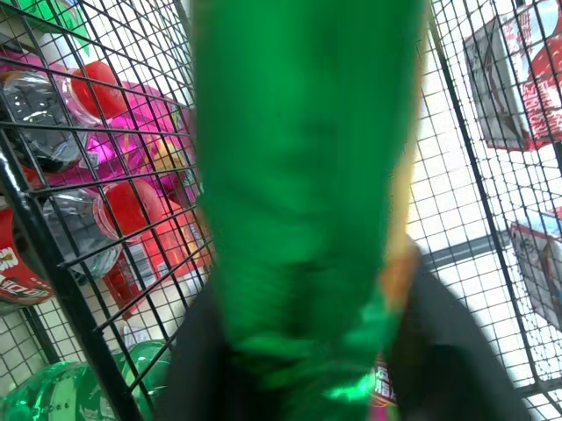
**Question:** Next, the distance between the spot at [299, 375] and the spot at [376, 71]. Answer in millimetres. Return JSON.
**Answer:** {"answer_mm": 51}

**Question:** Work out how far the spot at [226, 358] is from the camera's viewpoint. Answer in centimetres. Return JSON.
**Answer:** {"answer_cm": 6.1}

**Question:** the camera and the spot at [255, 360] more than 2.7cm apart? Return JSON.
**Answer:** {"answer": true}

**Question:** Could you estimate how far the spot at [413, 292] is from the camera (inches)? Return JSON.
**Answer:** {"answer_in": 2.6}

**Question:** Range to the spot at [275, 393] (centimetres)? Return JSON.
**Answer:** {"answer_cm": 6.0}

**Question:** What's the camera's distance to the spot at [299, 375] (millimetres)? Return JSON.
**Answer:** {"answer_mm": 61}

